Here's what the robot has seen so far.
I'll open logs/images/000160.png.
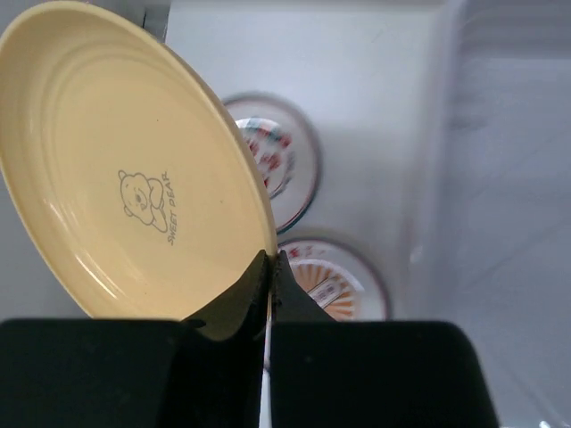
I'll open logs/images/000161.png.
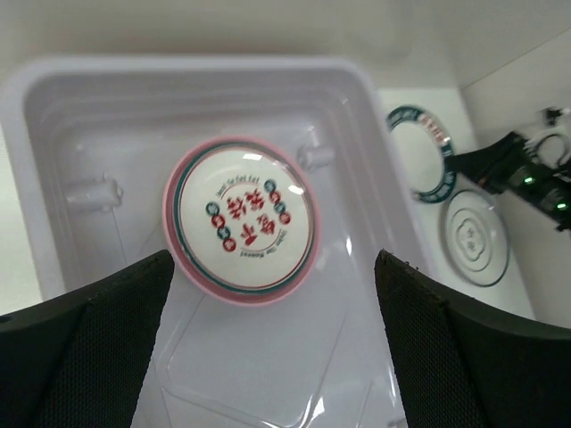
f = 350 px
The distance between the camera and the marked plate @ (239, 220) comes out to 41.1 cm.
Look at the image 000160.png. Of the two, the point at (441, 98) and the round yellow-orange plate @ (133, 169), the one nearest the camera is the round yellow-orange plate @ (133, 169).
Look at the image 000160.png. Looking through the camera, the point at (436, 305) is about 38.9 cm away.
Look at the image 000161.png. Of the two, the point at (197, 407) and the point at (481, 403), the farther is the point at (197, 407).
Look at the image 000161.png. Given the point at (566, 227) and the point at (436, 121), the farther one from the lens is the point at (436, 121).
